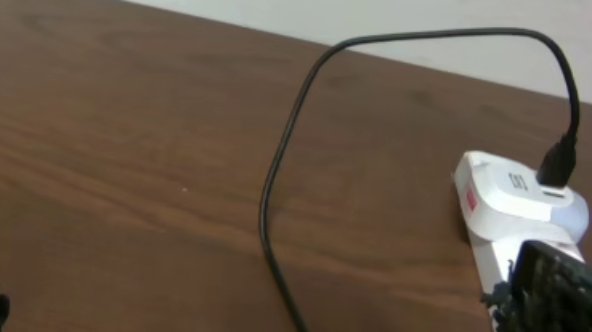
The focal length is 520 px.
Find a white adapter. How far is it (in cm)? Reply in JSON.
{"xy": [519, 212], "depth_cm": 31.9}
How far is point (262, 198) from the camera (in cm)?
35.6
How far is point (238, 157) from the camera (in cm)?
39.5
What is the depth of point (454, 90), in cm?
53.7
